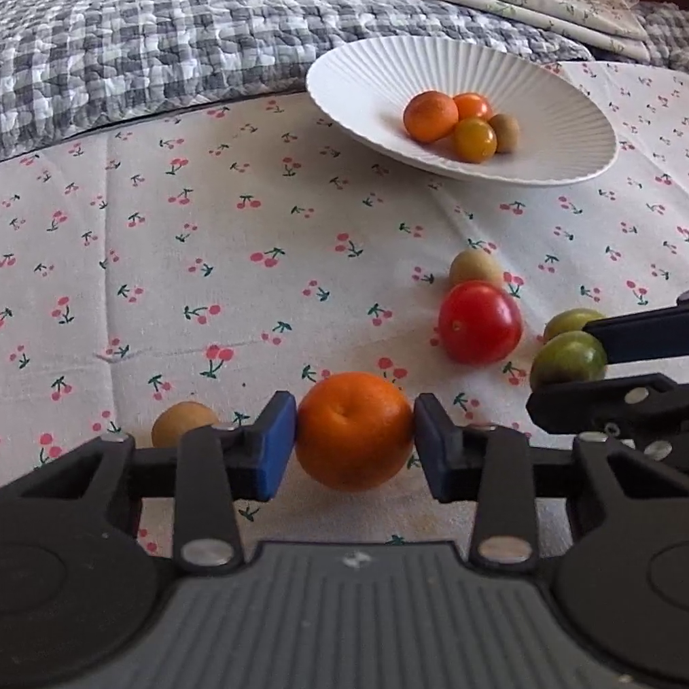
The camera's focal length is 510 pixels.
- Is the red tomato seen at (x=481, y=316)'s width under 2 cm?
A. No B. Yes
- A. No
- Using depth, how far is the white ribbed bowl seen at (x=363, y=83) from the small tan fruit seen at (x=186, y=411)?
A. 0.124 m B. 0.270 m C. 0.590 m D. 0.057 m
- B. 0.270 m
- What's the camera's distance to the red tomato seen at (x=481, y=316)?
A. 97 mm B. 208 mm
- B. 208 mm
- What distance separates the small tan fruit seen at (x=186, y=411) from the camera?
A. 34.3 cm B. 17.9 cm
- B. 17.9 cm
